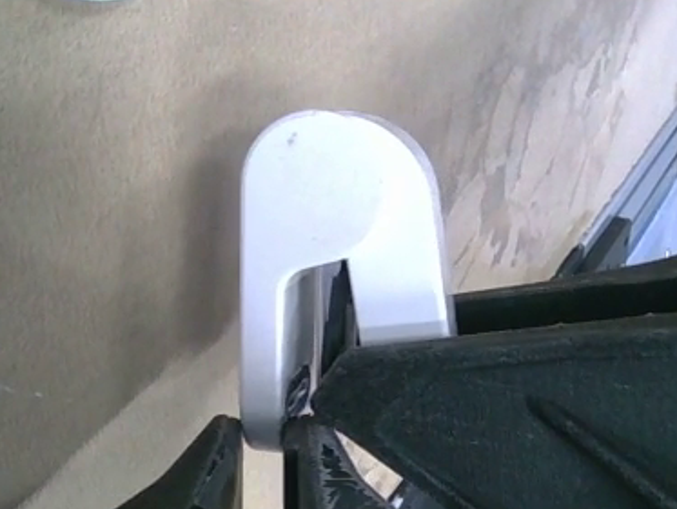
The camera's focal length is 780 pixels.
Input: How far off is the spot at (305, 153) from whoever took this picture?
A. 5.2 inches
B. 8.0 inches
Output: A.
Input: the depth at the spot at (162, 88)?
A. 5.7 inches
B. 2.8 inches
Output: A.
Input: Say whether the spot at (476, 8) sits closer to the lens than the spot at (77, 184) does.
A. No
B. Yes
Output: A.
Input: Please report the distance between the lens and the spot at (333, 259).
A. 5.3 inches
B. 8.5 inches
Output: A.
Input: which one closer to camera, the spot at (338, 95) or the spot at (93, 395)?
A. the spot at (93, 395)
B. the spot at (338, 95)
Output: A.
Input: If you measured straight from the spot at (77, 184) to the spot at (305, 153) with a ruler, what would you get?
A. 1.5 inches
B. 1.1 inches
Output: A.
